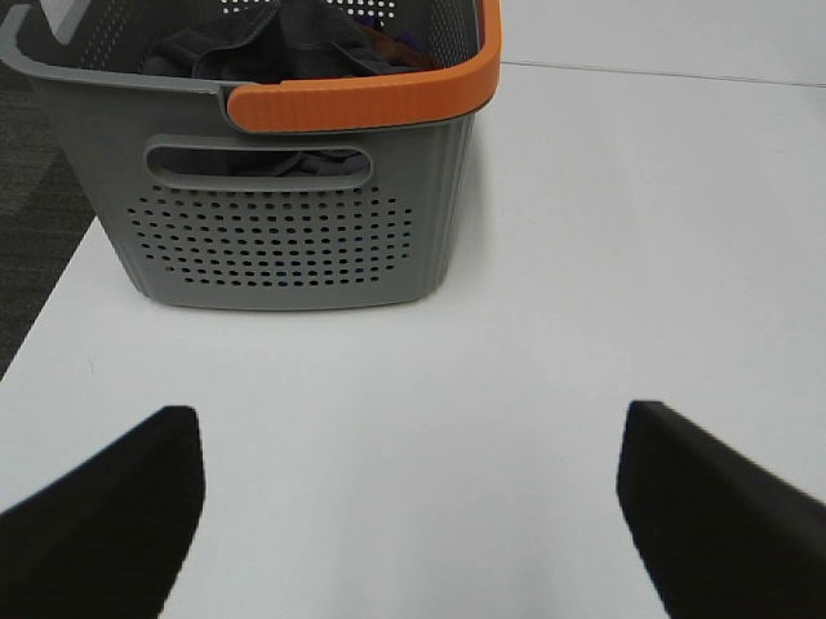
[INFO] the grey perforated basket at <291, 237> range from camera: 39.0 cm
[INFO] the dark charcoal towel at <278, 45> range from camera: 49.8 cm
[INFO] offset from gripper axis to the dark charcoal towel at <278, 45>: left by 9.7 cm, up by 6.7 cm
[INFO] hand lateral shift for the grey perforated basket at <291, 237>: left by 6.9 cm
